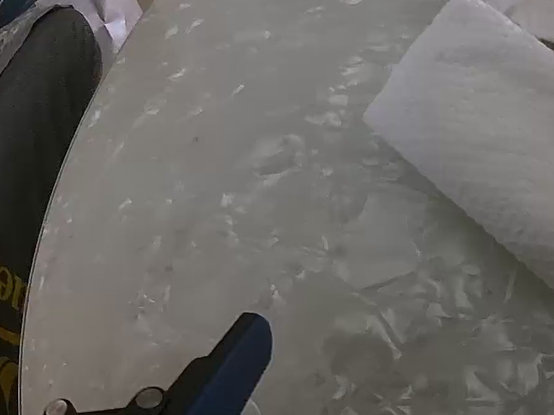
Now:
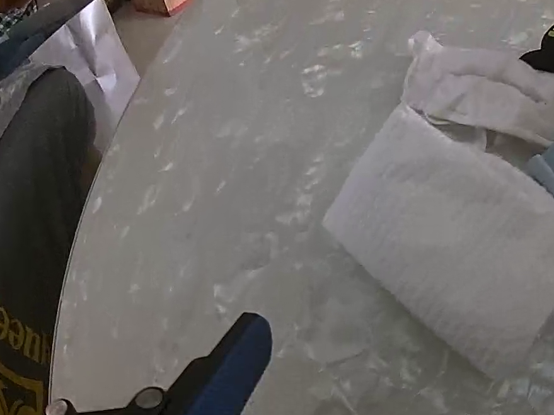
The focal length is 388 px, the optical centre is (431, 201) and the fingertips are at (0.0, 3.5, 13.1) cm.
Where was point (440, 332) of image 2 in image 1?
[513, 243]
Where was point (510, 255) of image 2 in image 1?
out of view
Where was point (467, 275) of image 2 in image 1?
[542, 176]
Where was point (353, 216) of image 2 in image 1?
[404, 102]
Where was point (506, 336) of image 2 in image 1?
out of view
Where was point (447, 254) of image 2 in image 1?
[519, 149]
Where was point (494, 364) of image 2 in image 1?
out of view
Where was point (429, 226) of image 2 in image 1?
[499, 114]
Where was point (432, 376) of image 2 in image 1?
[496, 303]
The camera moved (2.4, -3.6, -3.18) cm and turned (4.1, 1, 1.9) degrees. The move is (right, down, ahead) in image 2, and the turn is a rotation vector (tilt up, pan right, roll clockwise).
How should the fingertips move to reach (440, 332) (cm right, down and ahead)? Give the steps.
Same point in image 1: (513, 243)
Lens distortion: small
Corrected for the turn = (513, 243) rotated by (-4.1, -1, -1.9) degrees = (509, 268)
Shift in x = 509 − 440 = 69 px
Pixels from centre = 509 − 431 = 78 px
Depth = (focal length × move right − pixels from centre × move ahead) / shift = (388 × 2.4 − 78 × (-3.18)) / 69 = (931.2 − (-248.04)) / 69 = 1179.24 / 69 = 17.1 cm
Right of the camera ≈ 0.4 cm
Down from the camera ≈ 6.0 cm
Offset = (right, down, depth) − fingertips = (0.4, 6.0, 17.1) − (0.0, 3.5, 13.1) = (0.4, 2.5, 4.0) cm
If I closed now, would that point be between the fingertips? no
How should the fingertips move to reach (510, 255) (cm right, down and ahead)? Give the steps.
Same point in image 1: out of view, so can't triangulate
Depth by eye ≈ 18.1 cm
Right of the camera = (x − centre x) × depth / focal length = (510 − 431) × 18.1 / 388 = 3.7 cm
Down from the camera = (y − centre y) × depth / focal length = (255 − 201) × 18.1 / 388 = 2.5 cm
Offset = (right, down, depth) − fingertips = (3.7, 2.5, 18.1) − (0.0, 3.5, 13.1) = (3.7, -1.0, 5.0) cm
If I closed now, would that point be between the fingertips? no
